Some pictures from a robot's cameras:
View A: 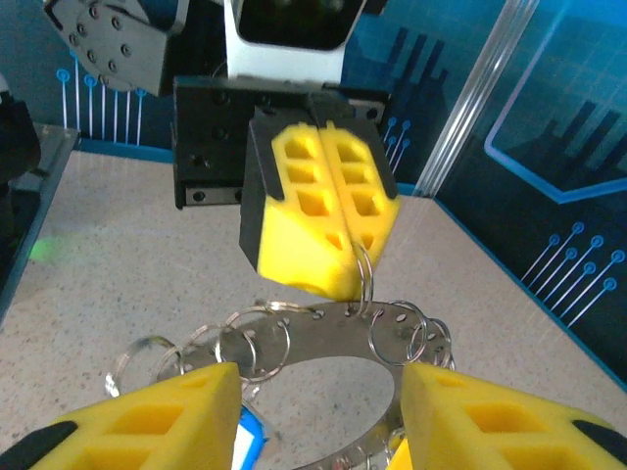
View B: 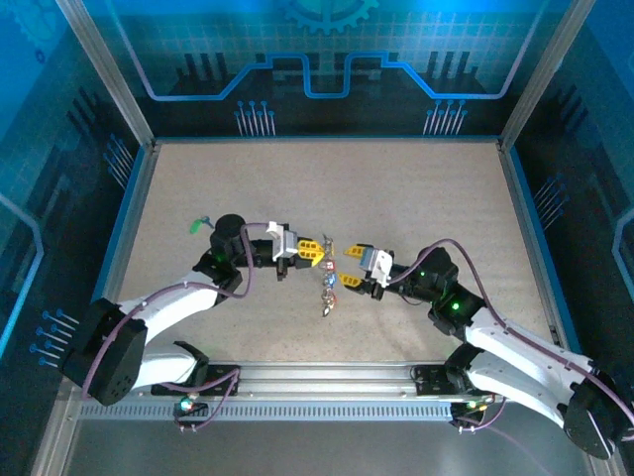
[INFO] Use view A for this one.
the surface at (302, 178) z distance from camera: 13.5 cm
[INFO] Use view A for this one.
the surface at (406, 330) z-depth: 13.5 cm
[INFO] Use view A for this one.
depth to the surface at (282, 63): 16.2 cm
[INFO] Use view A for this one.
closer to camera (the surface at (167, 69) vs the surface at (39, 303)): the surface at (167, 69)
